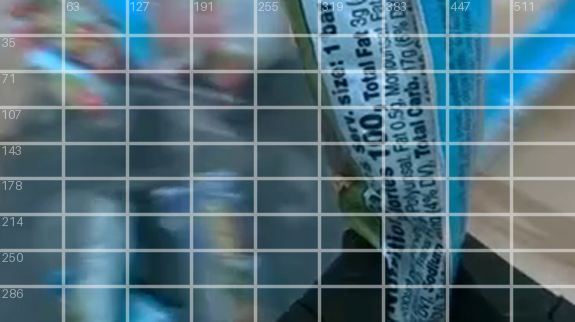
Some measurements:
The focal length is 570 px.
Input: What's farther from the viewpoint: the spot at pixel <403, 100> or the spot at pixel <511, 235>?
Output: The spot at pixel <511, 235>.
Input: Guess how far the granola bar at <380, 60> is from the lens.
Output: 8.1 cm.
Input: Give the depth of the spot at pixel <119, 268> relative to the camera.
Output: 33.6 cm.
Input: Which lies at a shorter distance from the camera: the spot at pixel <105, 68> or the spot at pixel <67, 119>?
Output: The spot at pixel <105, 68>.
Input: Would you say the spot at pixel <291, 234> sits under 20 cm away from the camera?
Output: No.
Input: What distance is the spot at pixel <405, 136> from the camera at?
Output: 8.2 cm.
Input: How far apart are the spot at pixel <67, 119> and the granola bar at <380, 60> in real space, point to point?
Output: 37.5 cm.
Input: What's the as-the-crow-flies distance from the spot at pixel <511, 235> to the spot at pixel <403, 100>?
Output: 18.1 cm.
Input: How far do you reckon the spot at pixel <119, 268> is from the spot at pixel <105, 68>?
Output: 12.1 cm.
